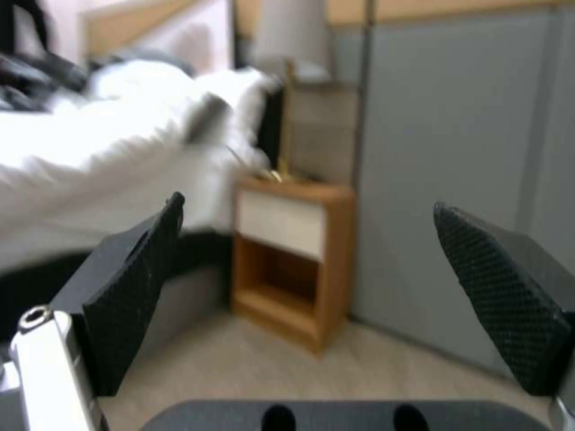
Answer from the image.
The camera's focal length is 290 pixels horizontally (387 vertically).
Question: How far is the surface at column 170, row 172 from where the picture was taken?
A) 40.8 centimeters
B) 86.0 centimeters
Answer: B) 86.0 centimeters

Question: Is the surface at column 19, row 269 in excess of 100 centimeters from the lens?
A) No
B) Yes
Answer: A) No

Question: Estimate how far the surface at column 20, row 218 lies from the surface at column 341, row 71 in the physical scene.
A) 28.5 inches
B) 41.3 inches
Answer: B) 41.3 inches

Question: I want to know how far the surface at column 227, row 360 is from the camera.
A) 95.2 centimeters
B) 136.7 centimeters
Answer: A) 95.2 centimeters

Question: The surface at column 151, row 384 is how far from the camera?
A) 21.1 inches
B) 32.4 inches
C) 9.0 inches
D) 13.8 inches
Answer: B) 32.4 inches

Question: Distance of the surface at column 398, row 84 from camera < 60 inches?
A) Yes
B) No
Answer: A) Yes

